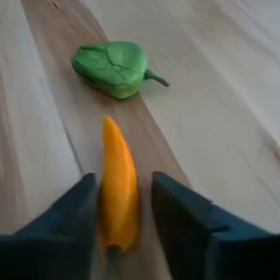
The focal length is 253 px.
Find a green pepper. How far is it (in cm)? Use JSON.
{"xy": [114, 69], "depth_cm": 11.9}
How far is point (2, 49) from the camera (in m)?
0.156
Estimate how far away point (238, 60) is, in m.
0.125
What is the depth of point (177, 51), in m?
0.133
